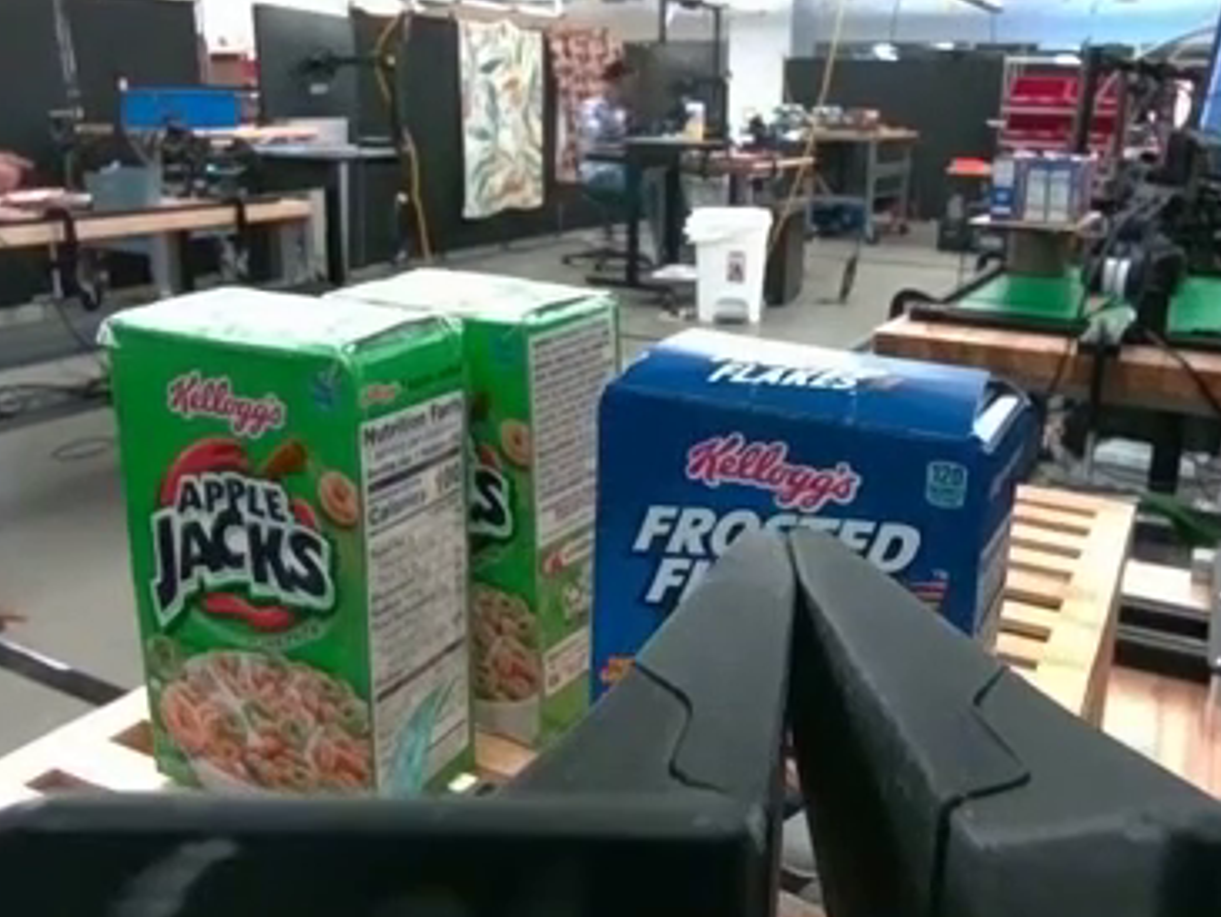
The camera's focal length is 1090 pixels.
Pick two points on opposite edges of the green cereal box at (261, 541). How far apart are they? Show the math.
Physical size: about 8.2 cm
Endpoints: (133, 544), (460, 537)
Size in pixels = sqrt((460 - 133)^2 + (544 - 537)^2) = 327 px
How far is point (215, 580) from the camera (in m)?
0.26
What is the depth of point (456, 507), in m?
0.27
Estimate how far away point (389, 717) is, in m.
0.25
